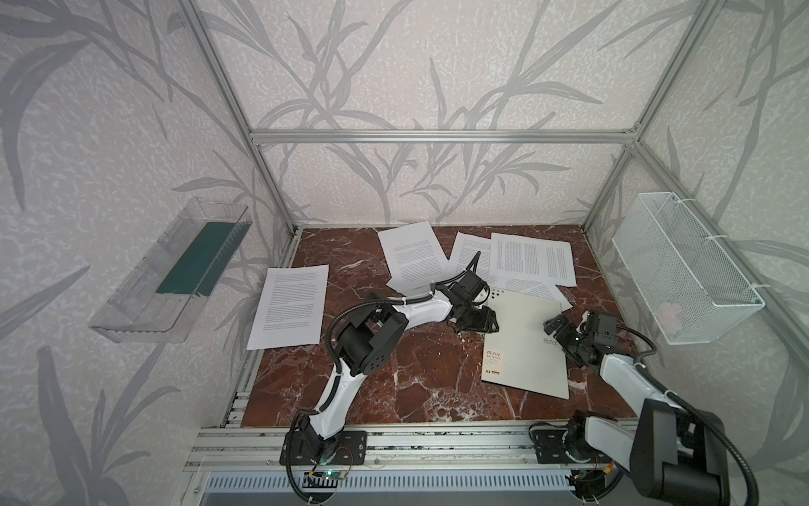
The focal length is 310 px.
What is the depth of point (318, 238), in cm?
120.8
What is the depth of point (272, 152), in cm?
101.7
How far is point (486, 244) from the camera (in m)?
1.185
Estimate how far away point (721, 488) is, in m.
0.402
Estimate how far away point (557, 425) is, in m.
0.735
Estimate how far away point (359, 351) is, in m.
0.545
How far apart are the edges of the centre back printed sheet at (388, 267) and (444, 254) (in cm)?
21.3
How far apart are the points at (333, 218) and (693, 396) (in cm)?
125.6
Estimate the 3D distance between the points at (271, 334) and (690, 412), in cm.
99.1
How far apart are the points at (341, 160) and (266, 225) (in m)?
0.363
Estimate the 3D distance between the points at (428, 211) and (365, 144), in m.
0.359
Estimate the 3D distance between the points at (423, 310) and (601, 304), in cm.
70.4
